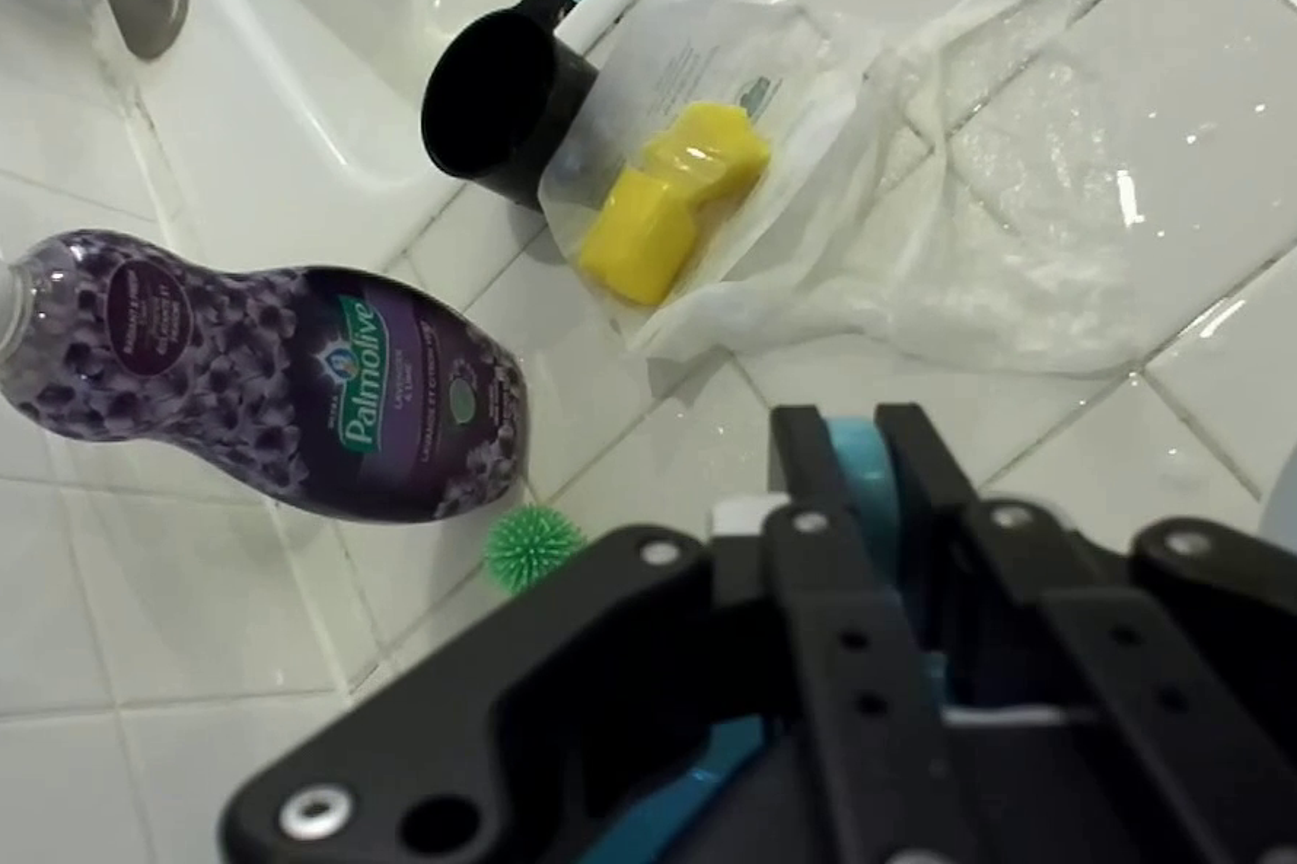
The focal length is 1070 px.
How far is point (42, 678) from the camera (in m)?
0.406
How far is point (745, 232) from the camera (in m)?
0.420
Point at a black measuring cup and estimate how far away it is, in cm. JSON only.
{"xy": [512, 82], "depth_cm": 47.8}
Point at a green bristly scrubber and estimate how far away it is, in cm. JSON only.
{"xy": [531, 545], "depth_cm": 43.4}
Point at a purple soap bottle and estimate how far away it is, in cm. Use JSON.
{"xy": [298, 370], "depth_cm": 38.3}
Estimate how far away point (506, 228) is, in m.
0.519
